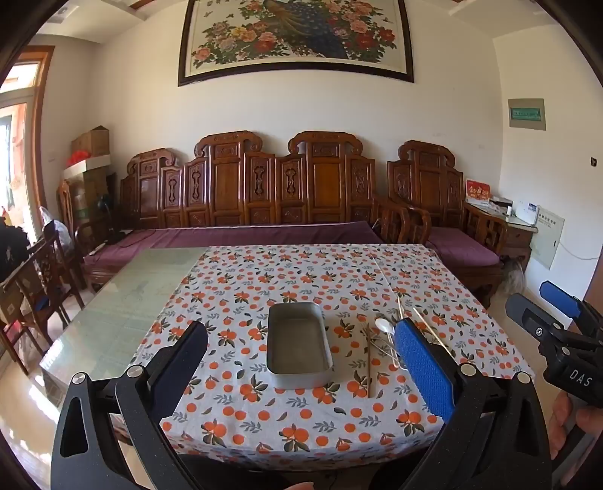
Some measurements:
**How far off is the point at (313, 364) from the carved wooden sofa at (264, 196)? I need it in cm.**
131.7 cm

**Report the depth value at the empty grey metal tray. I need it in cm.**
50.5 cm

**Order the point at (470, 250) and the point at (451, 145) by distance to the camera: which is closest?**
the point at (470, 250)

